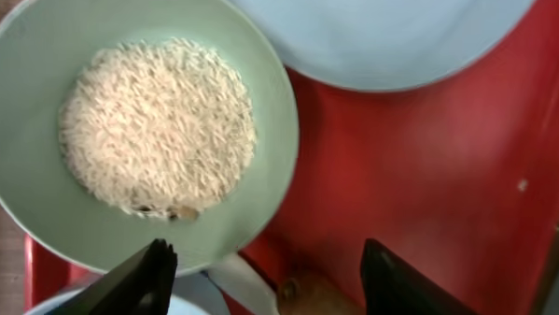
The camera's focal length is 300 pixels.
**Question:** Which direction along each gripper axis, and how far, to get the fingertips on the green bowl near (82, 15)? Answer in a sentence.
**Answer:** The fingertips will meet the green bowl near (82, 15) after a gripper-frame move of 7.1 centimetres to the left, 6.7 centimetres up and 5.6 centimetres forward.

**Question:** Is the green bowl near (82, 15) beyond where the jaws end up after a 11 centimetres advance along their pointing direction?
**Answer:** no

